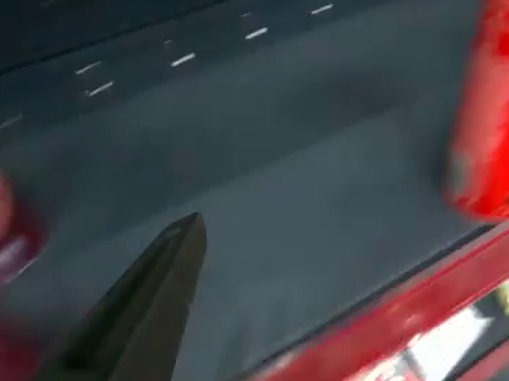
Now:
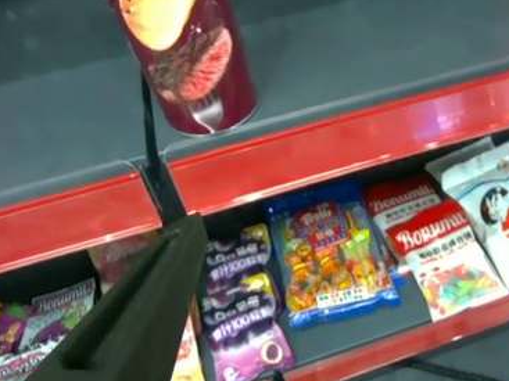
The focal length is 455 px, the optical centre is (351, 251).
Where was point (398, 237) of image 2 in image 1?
hidden
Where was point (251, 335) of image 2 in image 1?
out of view
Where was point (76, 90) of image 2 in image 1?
out of view
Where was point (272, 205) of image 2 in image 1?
hidden
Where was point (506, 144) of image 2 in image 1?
hidden
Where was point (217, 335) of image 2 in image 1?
out of view
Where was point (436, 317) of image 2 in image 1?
out of view
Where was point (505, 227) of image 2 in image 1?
hidden
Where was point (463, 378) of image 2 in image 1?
out of view
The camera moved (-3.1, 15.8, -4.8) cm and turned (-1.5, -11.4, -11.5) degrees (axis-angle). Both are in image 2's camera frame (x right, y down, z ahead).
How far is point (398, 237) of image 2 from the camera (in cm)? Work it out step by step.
In image 1: hidden, so can't triangulate
Estimated depth ≈ 69.9 cm
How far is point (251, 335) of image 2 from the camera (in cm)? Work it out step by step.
In image 1: out of view, so can't triangulate
Estimated depth ≈ 64.6 cm
